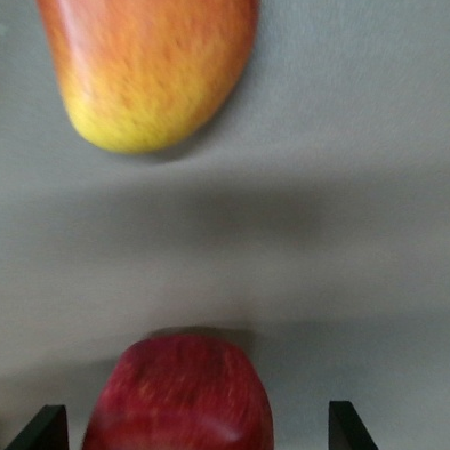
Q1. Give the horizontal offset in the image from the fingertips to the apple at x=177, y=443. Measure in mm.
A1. left: 5 millimeters

